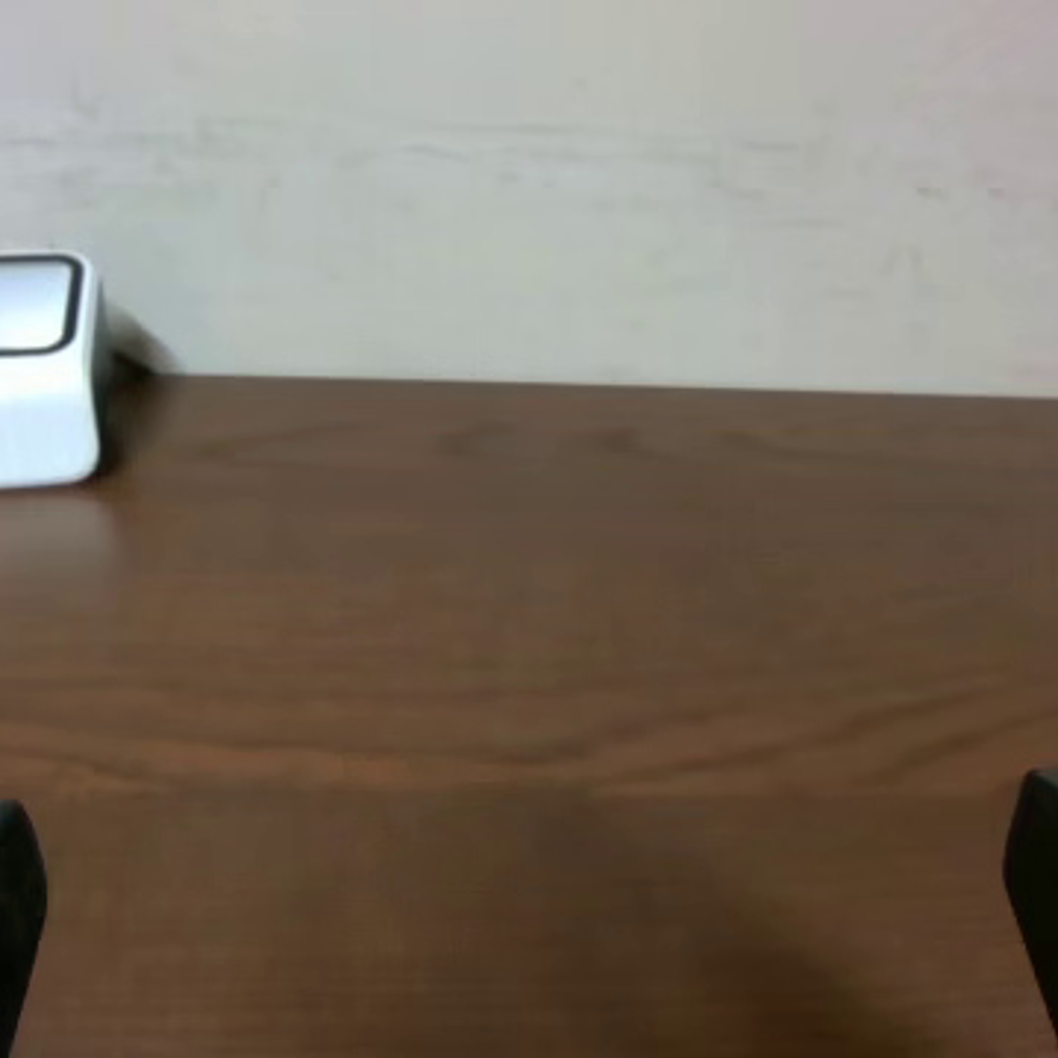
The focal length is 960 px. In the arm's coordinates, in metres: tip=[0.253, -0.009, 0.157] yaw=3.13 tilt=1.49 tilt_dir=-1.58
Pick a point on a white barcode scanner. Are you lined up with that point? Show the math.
White barcode scanner: pixel (4, 362)
Spot straight below the gripper: below the picture
Offset right in the picture: about -0.239 m
Offset up in the picture: about 0.362 m
Picture right, in the arm's axes = (cos(yaw), sin(yaw)) = (cos(3.13), sin(3.13)) = (-1.000, 0.012)
Picture up, in the arm's axes = (-sin(yaw), cos(yaw)) = (-0.012, -1.000)
Move = offset right * picture right + offset up * picture up = -0.239 * (-1.000, 0.012) + 0.362 * (-0.012, -1.000) = (0.235, -0.365) m
Goal = tip + move = (0.253, -0.009) + (0.235, -0.365) = (0.488, -0.374) m
Distance to move = sqrt(0.235^2 + (-0.365)^2) = 0.434 m
Lined up (within 0.02 m)? 0.434 >= 0.02, so no
